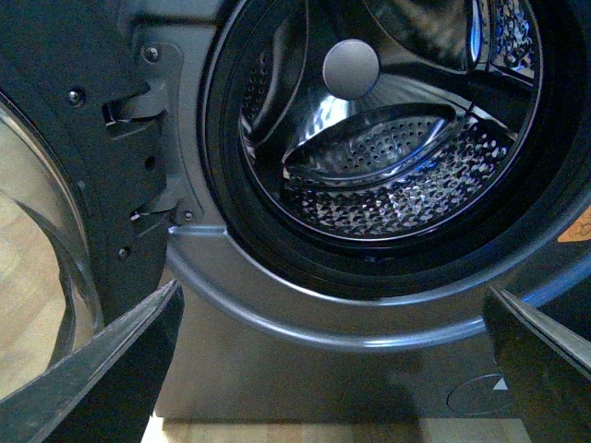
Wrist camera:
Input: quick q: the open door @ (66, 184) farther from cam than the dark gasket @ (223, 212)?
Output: No.
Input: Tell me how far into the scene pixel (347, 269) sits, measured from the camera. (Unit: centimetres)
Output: Maybe 45.6 centimetres.
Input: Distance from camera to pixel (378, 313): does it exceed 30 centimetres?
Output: Yes.
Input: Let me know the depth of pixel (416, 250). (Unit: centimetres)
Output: Roughly 48.5 centimetres.
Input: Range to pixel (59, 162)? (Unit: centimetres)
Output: 22.1 centimetres or so.
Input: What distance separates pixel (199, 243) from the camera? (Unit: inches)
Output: Close to 15.4 inches.
